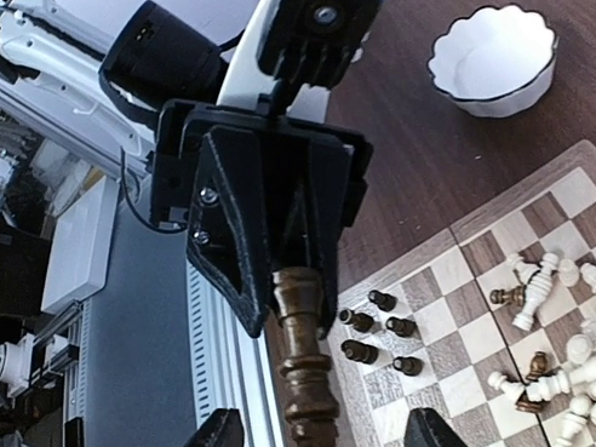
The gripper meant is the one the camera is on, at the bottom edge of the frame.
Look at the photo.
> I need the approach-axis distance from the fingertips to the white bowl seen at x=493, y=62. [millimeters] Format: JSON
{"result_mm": 368}
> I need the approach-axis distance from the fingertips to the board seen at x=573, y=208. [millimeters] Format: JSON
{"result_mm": 190}
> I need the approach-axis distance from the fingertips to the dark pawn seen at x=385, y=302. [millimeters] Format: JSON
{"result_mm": 210}
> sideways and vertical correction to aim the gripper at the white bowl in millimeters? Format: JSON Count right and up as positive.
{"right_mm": 188, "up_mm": 75}
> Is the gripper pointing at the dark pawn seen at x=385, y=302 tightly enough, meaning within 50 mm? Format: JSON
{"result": false}
